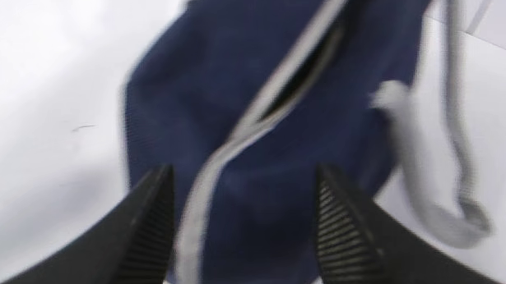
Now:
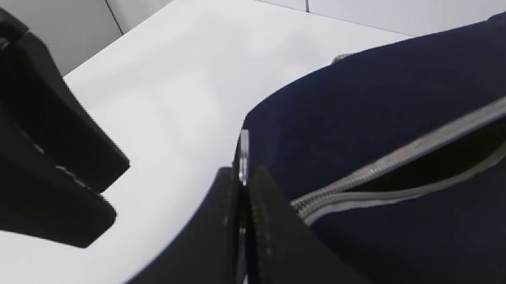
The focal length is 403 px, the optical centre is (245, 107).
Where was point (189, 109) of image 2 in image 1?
out of view
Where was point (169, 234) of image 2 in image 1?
[51, 99]
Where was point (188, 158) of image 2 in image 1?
[84, 39]
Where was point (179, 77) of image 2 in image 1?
out of view
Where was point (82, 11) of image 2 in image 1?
out of view
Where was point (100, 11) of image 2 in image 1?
out of view
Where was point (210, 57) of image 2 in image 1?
out of view
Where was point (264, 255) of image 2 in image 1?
on the gripper
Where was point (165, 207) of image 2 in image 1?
[51, 77]
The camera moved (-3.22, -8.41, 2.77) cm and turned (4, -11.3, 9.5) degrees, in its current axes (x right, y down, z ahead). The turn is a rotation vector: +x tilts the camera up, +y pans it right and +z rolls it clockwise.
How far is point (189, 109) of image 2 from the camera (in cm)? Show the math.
Match in image 1: out of view, so can't triangulate
Depth ~ 56.2 cm
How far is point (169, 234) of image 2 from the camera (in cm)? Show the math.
Match in image 1: (51, 99)
Lens distortion: small
With the camera's turn undone = (51, 99) rotated by (-4, 11.3, -9.5) degrees = (144, 150)
Disparity in y = 150 - 234 = -84 px
Pixels from centre = 150 - 107 = 43 px
Depth = (focal length * move down - pixels from centre * move ahead) / disparity = (403 * (-8.41) - 43 * 2.77) / (-84) = (-3389.23 - 119.11) / (-84) = -3508.34 / (-84) = 41.8 cm
